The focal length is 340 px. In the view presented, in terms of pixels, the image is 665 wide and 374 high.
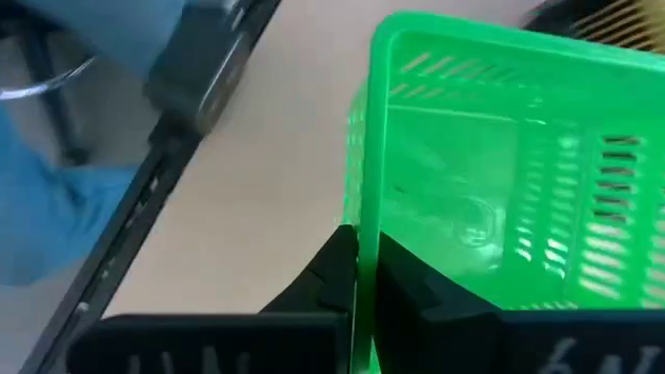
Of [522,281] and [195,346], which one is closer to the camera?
[195,346]

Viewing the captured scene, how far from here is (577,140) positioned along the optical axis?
166 mm

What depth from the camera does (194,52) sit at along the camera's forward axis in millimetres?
152

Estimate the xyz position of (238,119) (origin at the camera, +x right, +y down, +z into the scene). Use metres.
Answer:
(-0.056, -0.040, 0.206)

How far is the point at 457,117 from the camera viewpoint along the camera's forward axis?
159 mm

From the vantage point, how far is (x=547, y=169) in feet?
0.552

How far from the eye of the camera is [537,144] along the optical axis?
0.167 meters

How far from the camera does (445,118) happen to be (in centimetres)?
15.8

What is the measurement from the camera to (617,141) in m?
0.160

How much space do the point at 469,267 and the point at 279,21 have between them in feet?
0.599

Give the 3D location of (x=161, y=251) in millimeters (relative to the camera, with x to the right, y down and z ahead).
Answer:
(-94, 35, 189)

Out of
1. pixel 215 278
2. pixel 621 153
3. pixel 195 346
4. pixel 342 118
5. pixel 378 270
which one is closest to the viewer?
pixel 195 346

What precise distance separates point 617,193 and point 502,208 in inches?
2.09

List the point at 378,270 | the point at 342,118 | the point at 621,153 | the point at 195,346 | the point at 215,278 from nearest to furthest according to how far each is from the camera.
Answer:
the point at 195,346, the point at 378,270, the point at 621,153, the point at 215,278, the point at 342,118

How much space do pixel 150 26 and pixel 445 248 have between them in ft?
0.556

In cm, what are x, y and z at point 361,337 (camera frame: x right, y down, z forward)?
(0.7, 3.6, 8.2)

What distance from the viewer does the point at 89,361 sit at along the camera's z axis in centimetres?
3.5

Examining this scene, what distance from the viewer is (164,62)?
0.148m

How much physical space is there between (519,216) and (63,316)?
0.773 feet

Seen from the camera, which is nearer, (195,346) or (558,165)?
(195,346)

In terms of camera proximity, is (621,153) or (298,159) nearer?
(621,153)

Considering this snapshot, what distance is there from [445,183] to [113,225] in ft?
0.567
